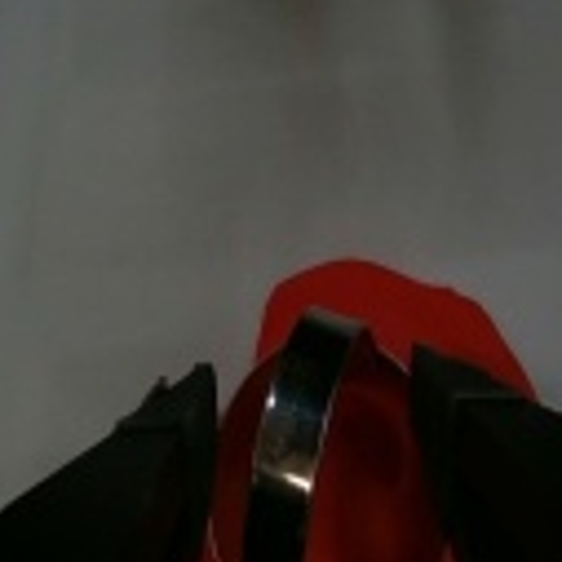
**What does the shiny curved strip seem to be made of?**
Shiny metal

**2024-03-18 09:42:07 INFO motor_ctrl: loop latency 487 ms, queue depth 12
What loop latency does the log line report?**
487 ms

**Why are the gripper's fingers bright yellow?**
They aren't yellow; they're black.

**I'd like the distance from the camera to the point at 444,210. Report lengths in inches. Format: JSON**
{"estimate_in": 8.6}

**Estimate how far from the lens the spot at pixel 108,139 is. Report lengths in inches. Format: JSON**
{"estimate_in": 9.9}

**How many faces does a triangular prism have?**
A triangular prism has five faces.

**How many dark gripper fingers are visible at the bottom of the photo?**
Two

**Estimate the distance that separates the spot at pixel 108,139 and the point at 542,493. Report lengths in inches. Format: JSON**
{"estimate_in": 7.8}

